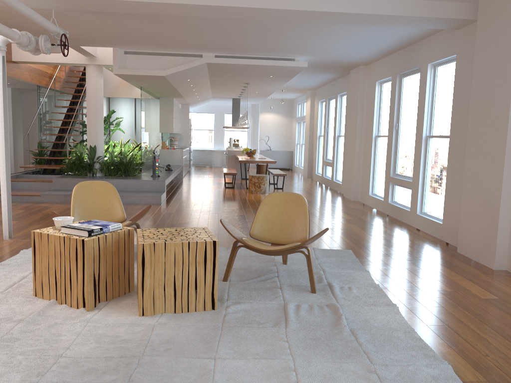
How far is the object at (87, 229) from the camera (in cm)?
331.7
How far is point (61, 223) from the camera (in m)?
3.337
